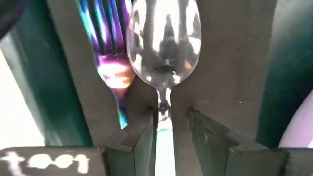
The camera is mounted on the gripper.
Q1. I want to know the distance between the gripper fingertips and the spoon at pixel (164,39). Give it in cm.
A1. 5.3 cm.

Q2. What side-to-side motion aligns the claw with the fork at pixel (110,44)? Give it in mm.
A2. Left by 37 mm.

